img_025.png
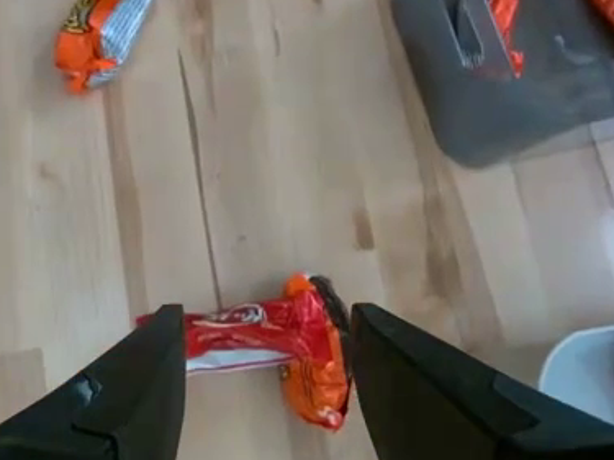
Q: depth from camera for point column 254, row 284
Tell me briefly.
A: The camera is 27.0 cm from point column 254, row 284.
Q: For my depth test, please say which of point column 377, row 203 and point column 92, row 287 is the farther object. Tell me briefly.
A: That would be point column 377, row 203.
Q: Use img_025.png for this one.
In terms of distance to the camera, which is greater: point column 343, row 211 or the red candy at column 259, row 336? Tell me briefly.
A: Point column 343, row 211 is the more distant one.
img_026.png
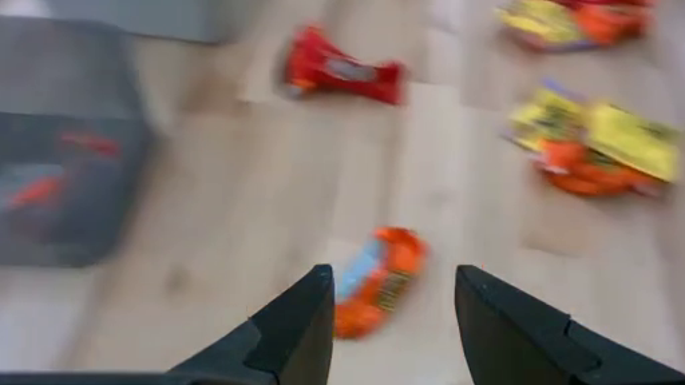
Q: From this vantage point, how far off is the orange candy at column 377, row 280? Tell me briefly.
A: The camera is 25.2 cm from the orange candy at column 377, row 280.
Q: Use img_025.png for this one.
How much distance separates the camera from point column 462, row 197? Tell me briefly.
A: Depth: 30.7 cm.
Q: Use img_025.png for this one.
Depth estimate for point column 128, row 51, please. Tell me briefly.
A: Around 27.2 cm.
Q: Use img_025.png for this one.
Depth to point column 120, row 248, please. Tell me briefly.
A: About 25.9 cm.
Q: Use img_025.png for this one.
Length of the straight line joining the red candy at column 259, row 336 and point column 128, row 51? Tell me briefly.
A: About 16.3 cm, straight-line.
